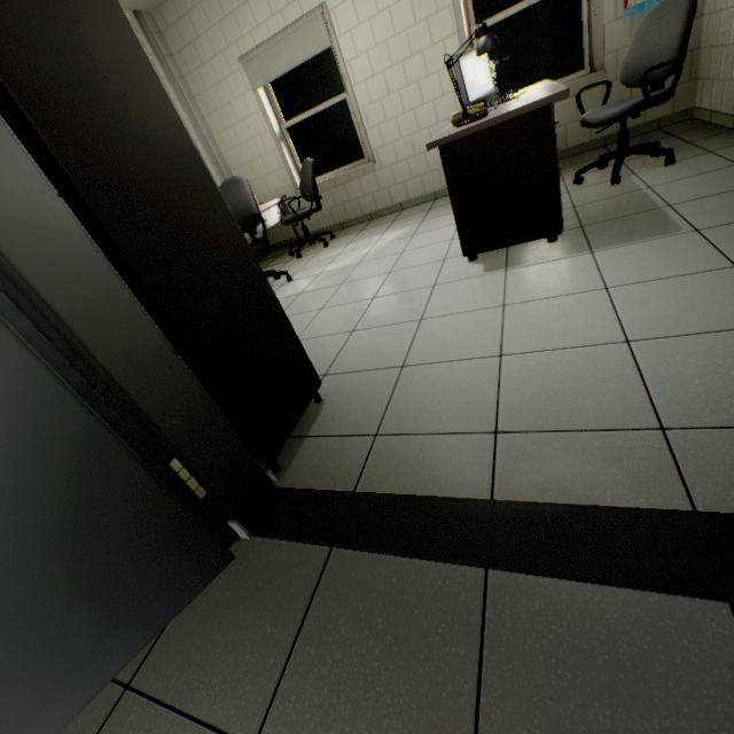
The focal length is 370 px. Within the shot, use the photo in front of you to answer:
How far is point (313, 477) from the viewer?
1526 mm

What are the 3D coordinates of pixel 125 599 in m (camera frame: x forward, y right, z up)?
(1.08, -0.71, -0.68)

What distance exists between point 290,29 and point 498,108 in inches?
134

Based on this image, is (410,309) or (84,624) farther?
(410,309)

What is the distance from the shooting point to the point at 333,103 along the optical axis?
493 centimetres

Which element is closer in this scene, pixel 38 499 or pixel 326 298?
pixel 38 499

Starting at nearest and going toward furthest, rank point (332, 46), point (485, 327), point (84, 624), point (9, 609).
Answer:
1. point (9, 609)
2. point (84, 624)
3. point (485, 327)
4. point (332, 46)

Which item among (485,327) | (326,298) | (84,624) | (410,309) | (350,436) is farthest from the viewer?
(326,298)

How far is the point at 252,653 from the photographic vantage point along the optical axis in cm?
104

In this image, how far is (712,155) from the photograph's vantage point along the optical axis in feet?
9.36

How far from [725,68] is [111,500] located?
5301 millimetres

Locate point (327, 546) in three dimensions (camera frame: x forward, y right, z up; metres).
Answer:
(1.24, -0.13, -0.61)

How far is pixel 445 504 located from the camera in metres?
1.18

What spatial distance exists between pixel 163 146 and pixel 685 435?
1918 millimetres

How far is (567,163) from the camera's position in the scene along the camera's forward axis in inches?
166

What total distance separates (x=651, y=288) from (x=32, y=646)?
103 inches

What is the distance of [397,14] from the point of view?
162 inches

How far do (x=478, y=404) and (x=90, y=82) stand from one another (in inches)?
65.7

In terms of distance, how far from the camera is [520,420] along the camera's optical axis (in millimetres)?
1386

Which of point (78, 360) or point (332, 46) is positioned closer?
point (78, 360)

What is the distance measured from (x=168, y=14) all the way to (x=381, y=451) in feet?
21.4

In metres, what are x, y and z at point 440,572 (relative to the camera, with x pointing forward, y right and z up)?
(1.04, 0.21, -0.58)

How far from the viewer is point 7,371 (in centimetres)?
83
